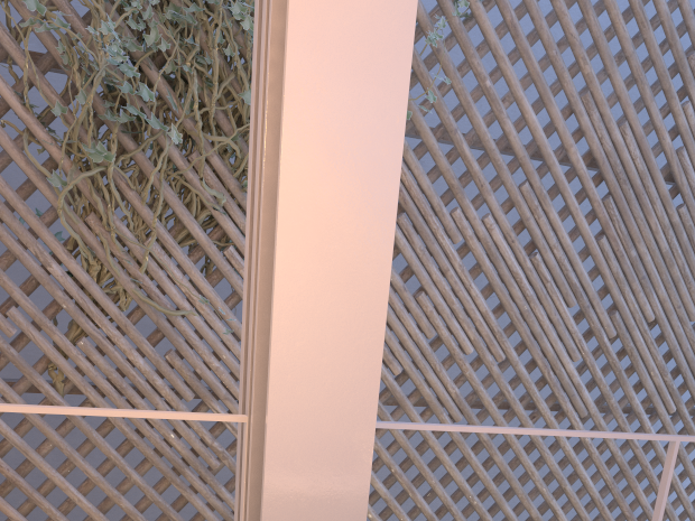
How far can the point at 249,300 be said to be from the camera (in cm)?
134

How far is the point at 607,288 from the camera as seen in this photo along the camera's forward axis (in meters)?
3.42

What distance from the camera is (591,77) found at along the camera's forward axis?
3.31 meters

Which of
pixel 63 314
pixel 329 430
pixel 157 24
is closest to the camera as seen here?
pixel 329 430

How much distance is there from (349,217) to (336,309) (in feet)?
0.34

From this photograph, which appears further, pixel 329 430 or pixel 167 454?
pixel 167 454

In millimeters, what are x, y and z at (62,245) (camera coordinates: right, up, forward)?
(-735, 28, 2639)

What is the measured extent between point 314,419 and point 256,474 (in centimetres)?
13

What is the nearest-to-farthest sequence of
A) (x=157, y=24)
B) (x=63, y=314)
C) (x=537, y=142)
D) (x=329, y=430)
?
(x=329, y=430) → (x=157, y=24) → (x=537, y=142) → (x=63, y=314)

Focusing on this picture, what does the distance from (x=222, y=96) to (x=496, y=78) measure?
886 millimetres

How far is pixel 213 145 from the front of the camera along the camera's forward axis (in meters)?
2.84

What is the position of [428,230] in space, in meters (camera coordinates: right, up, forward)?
(0.25, 0.08, 3.09)

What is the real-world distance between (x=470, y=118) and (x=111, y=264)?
116cm

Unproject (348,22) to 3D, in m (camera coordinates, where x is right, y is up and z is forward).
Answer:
(0.00, 0.24, 1.23)

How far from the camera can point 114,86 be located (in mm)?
2760

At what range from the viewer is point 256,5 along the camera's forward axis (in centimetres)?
135

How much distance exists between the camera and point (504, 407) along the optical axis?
11.1 ft

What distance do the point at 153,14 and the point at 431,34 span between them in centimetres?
78

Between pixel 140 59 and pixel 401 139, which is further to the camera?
pixel 140 59

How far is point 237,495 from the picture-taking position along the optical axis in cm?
134

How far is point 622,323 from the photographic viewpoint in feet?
11.3

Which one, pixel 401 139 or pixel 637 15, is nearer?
pixel 401 139

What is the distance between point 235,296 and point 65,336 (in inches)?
19.7
